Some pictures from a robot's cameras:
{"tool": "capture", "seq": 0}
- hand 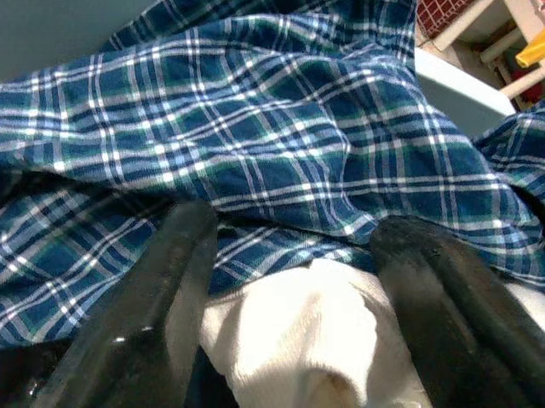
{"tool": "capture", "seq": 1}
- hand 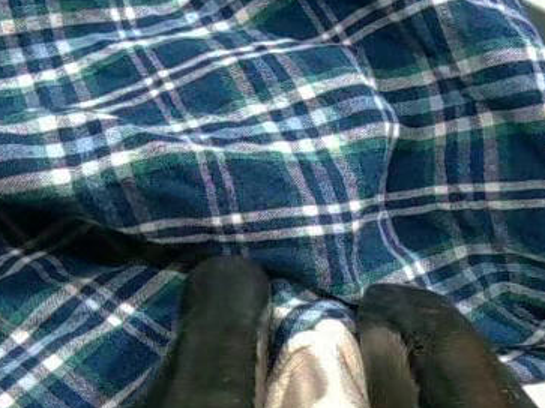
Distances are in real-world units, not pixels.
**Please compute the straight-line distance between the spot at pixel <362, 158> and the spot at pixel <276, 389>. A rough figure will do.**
My estimate is 0.05 meters.

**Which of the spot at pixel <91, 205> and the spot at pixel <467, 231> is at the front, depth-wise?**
Looks like the spot at pixel <91, 205>.

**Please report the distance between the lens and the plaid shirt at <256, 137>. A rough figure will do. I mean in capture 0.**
The depth is 0.11 meters.

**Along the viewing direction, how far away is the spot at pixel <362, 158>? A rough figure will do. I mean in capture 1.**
0.11 meters from the camera.

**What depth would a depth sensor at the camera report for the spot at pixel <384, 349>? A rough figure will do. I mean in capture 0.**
It's about 0.08 meters away.

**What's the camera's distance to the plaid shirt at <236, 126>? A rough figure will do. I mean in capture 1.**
Roughly 0.11 meters from the viewpoint.

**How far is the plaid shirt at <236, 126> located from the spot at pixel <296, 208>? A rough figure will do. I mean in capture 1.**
approx 0.02 meters

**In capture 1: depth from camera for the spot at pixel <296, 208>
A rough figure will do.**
0.10 meters, roughly.

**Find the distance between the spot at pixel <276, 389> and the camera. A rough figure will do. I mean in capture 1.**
It's 0.08 meters away.

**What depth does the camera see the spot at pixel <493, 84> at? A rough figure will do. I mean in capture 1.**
About 0.11 meters.

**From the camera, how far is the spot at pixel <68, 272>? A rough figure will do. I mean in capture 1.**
Roughly 0.11 meters from the viewpoint.

